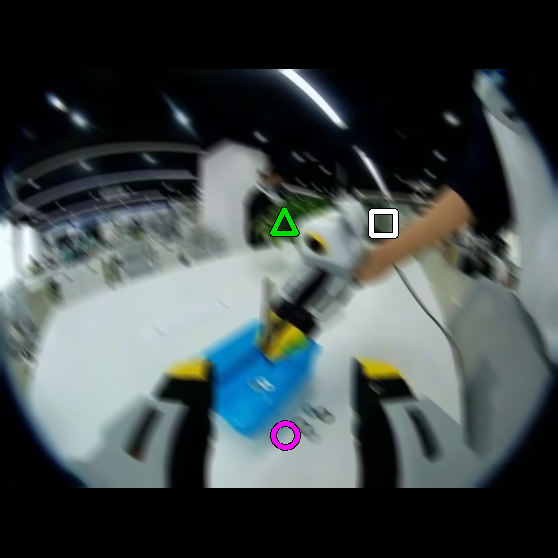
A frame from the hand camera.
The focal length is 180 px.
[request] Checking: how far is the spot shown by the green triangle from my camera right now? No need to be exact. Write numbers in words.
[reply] Seventy-five centimetres
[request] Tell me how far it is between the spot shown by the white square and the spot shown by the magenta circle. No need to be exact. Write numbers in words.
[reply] Five hundred ninety-four centimetres
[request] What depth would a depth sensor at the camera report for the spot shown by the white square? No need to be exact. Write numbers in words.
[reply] Four hundred eighty-seven centimetres
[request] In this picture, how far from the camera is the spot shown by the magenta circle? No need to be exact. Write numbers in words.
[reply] Sixteen centimetres
